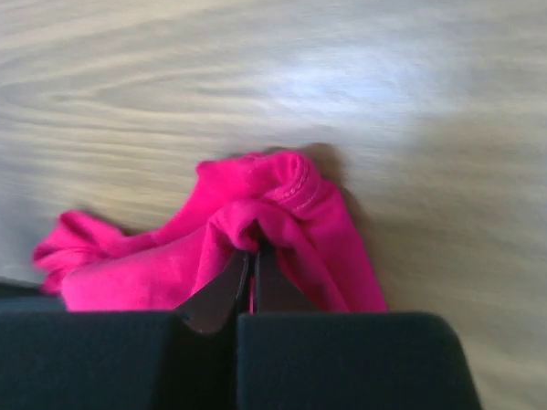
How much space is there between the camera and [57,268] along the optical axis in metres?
0.24

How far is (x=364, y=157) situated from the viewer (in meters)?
0.12

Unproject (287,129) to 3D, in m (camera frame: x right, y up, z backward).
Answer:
(0.005, 0.028, -0.133)

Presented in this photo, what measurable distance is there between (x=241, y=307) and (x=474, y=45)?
9.2 cm

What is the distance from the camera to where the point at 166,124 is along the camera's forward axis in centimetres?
16.5

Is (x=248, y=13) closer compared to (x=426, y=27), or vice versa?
(x=426, y=27)

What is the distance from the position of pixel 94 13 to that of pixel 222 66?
8.0 cm

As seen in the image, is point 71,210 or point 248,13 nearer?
point 248,13

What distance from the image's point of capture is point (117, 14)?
159mm

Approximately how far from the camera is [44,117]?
0.22m

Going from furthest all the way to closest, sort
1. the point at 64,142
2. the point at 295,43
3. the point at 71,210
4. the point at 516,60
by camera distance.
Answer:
the point at 71,210, the point at 64,142, the point at 295,43, the point at 516,60

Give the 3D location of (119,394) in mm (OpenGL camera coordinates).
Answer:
(-13, -16, -30)

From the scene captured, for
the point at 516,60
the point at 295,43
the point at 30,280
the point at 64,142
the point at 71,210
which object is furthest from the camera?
the point at 30,280

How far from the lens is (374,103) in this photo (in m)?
0.11

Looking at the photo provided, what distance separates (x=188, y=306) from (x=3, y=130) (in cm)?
25.6

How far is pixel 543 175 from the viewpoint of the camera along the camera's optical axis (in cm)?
9.7

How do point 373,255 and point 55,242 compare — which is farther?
point 55,242

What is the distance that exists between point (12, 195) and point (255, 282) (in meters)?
0.27

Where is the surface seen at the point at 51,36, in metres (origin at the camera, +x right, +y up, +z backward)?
(-0.120, 0.091, -0.189)

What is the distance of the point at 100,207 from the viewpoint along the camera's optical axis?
0.712ft

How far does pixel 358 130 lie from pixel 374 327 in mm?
95

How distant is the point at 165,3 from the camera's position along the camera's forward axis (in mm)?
143
